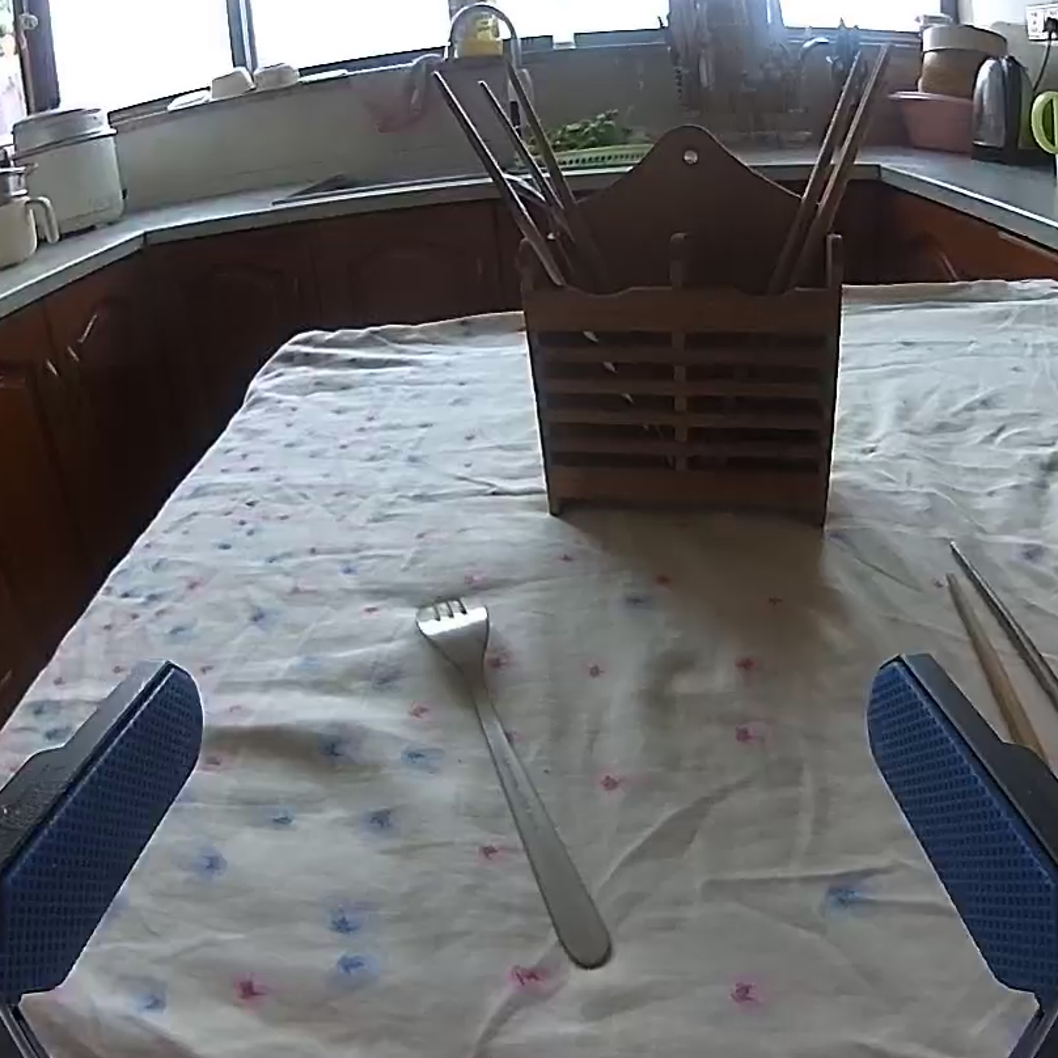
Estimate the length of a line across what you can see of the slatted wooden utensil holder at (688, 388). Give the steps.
Real size ≈ 19.1 cm
Opposite edges: (673, 508), (688, 127)
Size in pixels = √((688 - 673)² + (508 - 127)²) = 381 px
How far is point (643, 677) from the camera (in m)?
0.288
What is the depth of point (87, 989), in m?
0.167
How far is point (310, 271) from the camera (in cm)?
146.3
